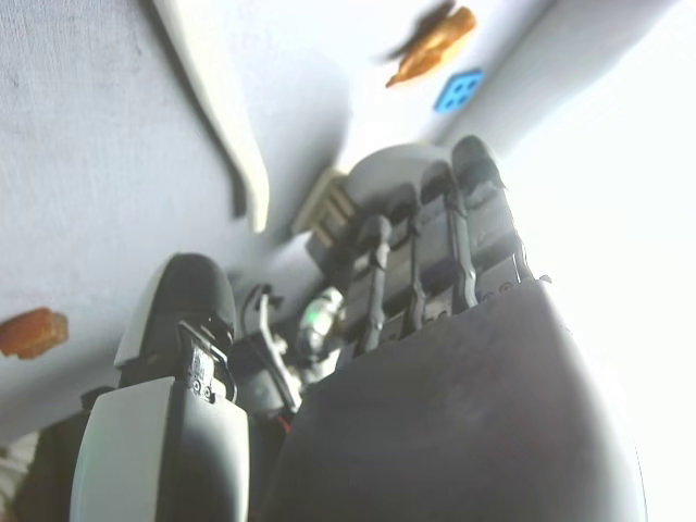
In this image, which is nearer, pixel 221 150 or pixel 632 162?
pixel 221 150

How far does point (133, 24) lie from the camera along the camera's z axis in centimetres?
15.6

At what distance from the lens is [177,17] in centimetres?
16.2

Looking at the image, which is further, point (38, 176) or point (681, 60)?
point (681, 60)

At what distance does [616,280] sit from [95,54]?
0.597m

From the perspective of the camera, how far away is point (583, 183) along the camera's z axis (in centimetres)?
43.8

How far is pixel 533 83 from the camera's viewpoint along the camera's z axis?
1.203 feet

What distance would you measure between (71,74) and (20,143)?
0.048 m

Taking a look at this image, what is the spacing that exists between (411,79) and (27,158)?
0.255 m

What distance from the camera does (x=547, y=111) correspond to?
374 millimetres

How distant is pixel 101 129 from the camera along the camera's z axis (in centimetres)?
19.2

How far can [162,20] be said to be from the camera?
0.527ft

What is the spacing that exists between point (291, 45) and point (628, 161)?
0.389 meters

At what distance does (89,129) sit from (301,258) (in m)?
0.401

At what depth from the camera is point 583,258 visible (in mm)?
503

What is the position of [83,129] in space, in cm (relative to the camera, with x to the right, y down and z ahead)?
(-15.2, -7.5, 18.5)

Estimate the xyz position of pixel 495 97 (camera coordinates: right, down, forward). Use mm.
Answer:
(144, -197, 399)

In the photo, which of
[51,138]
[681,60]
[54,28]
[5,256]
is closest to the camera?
[54,28]

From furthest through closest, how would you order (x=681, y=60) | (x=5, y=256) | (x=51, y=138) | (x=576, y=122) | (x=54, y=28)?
1. (x=576, y=122)
2. (x=681, y=60)
3. (x=5, y=256)
4. (x=51, y=138)
5. (x=54, y=28)

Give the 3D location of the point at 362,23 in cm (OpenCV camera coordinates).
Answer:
(-0.4, -16.0, 22.7)

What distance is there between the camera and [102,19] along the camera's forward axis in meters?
0.147

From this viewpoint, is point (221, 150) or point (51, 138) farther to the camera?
point (221, 150)

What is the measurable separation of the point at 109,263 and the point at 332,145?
221mm
